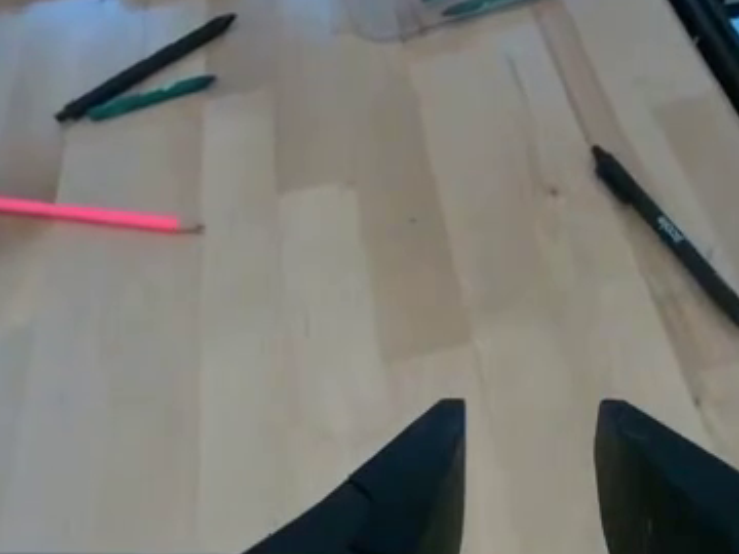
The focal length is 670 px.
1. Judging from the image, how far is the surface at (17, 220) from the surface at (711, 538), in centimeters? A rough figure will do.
Approximately 47cm.
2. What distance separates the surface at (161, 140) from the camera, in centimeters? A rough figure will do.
I'd say 47cm.
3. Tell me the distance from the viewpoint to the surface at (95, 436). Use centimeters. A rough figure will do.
The camera is 35cm from the surface at (95, 436).
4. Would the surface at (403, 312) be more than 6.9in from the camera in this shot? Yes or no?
yes
